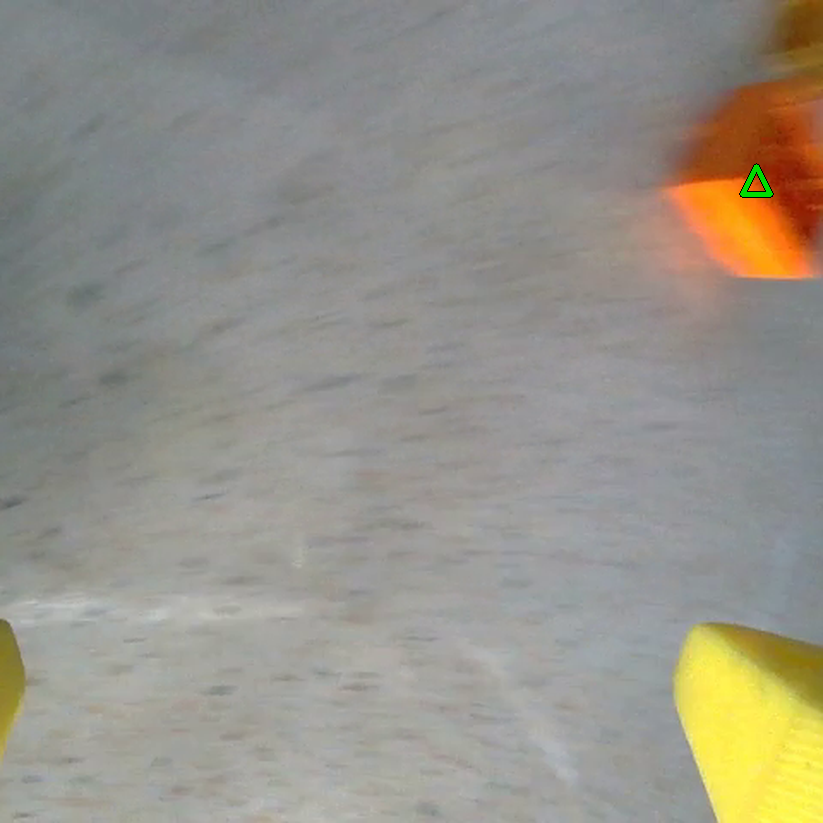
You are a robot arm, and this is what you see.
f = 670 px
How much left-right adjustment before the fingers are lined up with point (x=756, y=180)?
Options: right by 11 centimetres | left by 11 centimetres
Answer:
right by 11 centimetres
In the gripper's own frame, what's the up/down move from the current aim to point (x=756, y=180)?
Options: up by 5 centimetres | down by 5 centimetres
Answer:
up by 5 centimetres
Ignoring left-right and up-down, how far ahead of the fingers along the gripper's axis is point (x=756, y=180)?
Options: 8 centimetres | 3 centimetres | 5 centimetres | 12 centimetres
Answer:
12 centimetres
